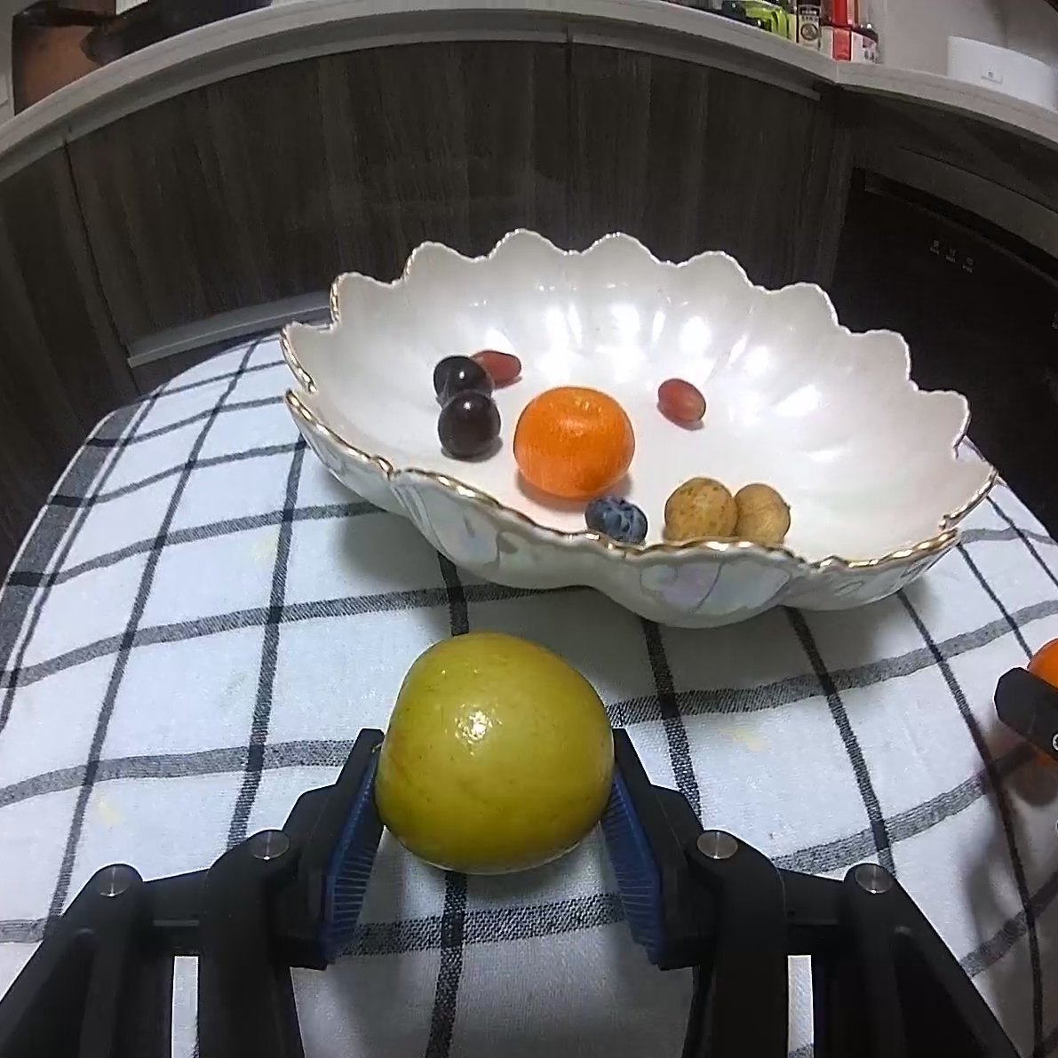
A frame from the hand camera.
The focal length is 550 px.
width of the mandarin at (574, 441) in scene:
4.4 centimetres
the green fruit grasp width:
4.0 centimetres
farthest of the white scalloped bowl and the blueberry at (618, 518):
the white scalloped bowl
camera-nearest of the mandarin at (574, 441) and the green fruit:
the green fruit
